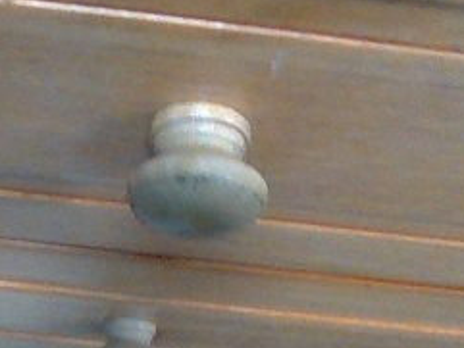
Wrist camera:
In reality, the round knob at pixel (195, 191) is 19 millimeters wide.
